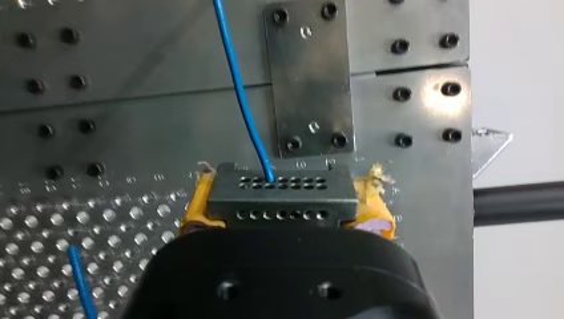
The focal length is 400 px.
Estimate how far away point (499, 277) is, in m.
0.314
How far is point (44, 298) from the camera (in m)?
0.306
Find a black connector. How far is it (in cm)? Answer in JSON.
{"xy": [277, 196], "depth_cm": 11.5}
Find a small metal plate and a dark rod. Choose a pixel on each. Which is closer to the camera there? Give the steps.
Small metal plate: at (309, 76), depth ≈ 25.7 cm
Dark rod: at (519, 202), depth ≈ 29.9 cm
Comparison: 25.7 < 29.9
Closer to the camera: small metal plate
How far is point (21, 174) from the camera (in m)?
0.288
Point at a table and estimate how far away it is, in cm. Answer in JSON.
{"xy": [133, 133], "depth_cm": 27.6}
